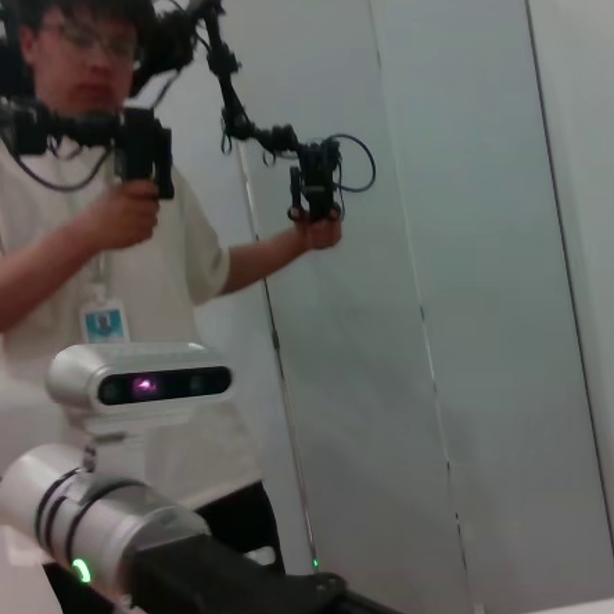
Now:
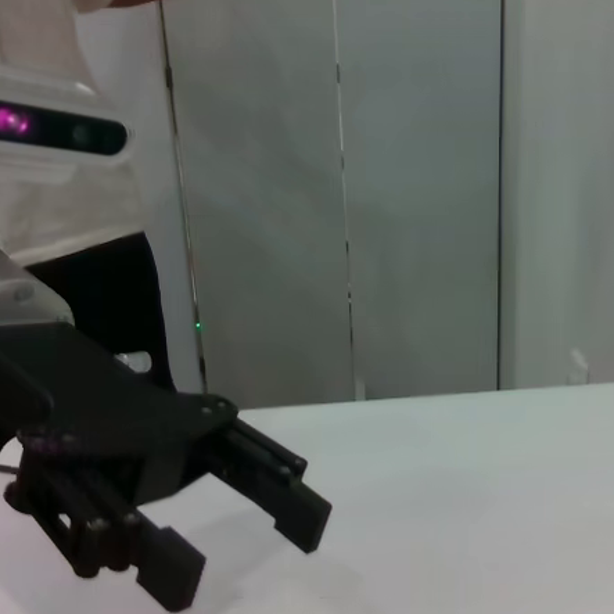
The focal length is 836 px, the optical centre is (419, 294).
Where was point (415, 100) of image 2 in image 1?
[494, 322]
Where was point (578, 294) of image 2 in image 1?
out of view
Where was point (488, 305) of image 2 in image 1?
[596, 510]
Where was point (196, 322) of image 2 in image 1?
[313, 560]
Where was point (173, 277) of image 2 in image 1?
[289, 519]
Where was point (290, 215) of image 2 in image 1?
[391, 444]
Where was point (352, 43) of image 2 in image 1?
[431, 281]
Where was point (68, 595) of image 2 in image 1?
out of view
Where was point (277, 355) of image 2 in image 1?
[394, 586]
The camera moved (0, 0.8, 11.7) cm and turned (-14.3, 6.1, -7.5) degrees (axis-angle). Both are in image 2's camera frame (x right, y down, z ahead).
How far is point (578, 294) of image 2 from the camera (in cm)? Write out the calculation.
Match in image 1: out of view, so can't triangulate
Depth ≈ 164.9 cm
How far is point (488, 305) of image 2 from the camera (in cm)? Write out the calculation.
Match in image 1: (596, 510)
Lens distortion: small
With the camera's turn undone = (596, 510) rotated by (14.3, -6.1, 7.5) degrees = (485, 310)
Disparity in y = 310 - 305 = 5 px, too small to triangulate
Depth ≈ 216.9 cm
